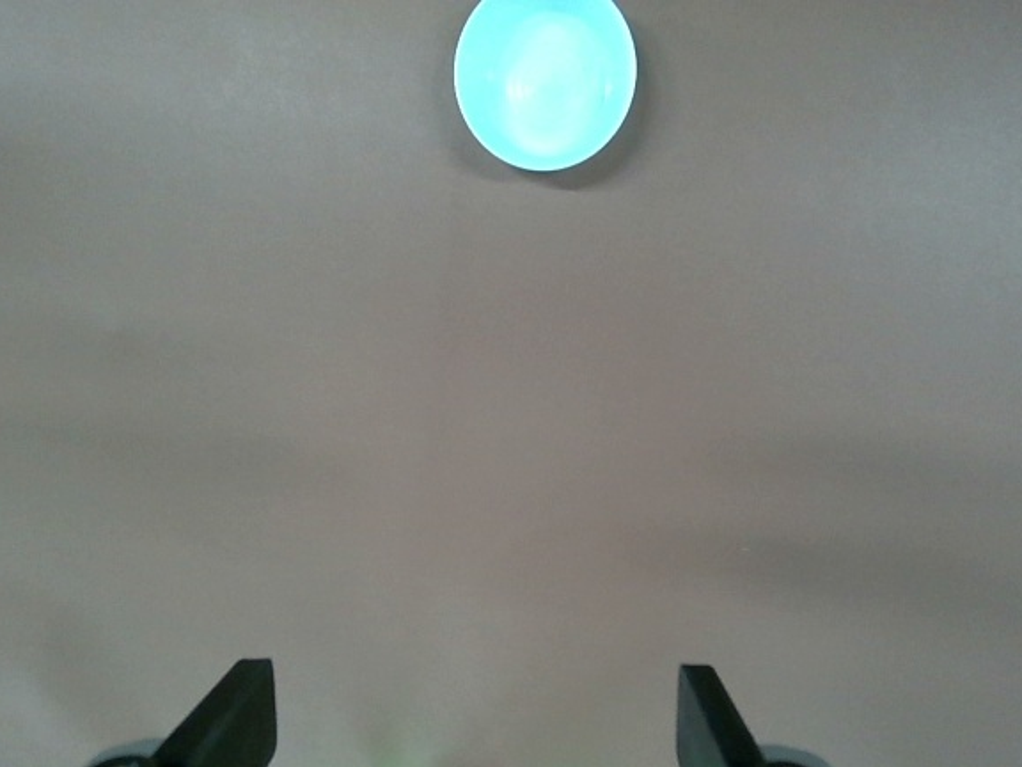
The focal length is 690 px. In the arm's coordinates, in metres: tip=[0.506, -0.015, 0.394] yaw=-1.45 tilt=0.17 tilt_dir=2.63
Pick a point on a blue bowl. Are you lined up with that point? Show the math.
Blue bowl: pixel (545, 79)
Spot straight below the gripper: (561, 377)
Error right in the picture ≈ -0.011 m
Error up in the picture ≈ 0.216 m
Picture right, in the arm's axes = (cos(yaw), sin(yaw)) = (cos(-1.45), sin(-1.45)) = (0.121, -0.993)
Picture up, in the arm's axes = (-sin(yaw), cos(yaw)) = (0.993, 0.121)
Move = error right * picture right + error up * picture up = -0.011 * (0.121, -0.993) + 0.216 * (0.993, 0.121) = (0.213, 0.037) m
Goal = tip + move = (0.506, -0.015) + (0.213, 0.037) = (0.719, 0.022) m
Distance to move = sqrt(0.213^2 + 0.037^2) = 0.216 m
Lined up (within 0.02 m)? 0.216 >= 0.02, so no
